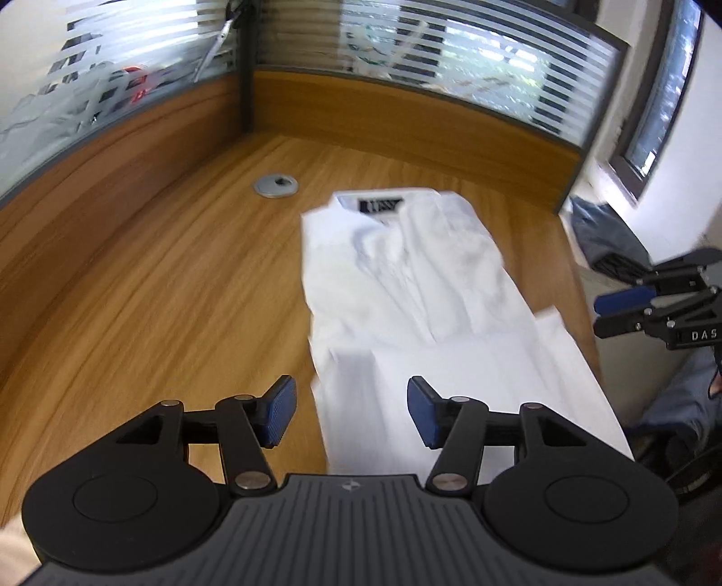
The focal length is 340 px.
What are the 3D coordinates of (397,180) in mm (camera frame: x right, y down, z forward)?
(62, -175, 475)

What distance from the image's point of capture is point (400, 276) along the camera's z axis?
28.7cm

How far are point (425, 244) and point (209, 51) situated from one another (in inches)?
16.81

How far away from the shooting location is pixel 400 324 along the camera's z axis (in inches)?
9.91

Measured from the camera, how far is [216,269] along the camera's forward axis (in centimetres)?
32.0

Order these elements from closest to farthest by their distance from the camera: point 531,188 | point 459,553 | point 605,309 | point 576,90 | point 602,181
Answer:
1. point 459,553
2. point 605,309
3. point 576,90
4. point 531,188
5. point 602,181

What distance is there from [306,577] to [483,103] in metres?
0.560

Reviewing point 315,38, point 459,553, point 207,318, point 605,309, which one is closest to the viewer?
point 459,553

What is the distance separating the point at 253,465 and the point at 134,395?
0.223 metres

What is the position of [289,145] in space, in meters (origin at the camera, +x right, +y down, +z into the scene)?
(-0.111, -0.259, 0.519)

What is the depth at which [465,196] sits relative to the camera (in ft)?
1.559

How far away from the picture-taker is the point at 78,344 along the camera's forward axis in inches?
9.34

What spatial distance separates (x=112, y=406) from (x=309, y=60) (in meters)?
0.542

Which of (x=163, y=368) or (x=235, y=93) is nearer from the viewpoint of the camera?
(x=163, y=368)

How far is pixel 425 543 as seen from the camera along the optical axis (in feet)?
0.140

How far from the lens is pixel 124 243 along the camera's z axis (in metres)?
0.331

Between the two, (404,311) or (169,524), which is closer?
(169,524)

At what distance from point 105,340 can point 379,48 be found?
52.3 cm

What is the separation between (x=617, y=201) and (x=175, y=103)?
48.78 inches

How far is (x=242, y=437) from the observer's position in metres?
0.076

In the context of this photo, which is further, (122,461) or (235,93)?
(235,93)

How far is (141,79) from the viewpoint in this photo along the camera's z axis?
28.7 centimetres

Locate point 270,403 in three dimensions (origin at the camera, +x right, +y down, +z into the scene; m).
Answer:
(-0.028, 0.034, 0.103)
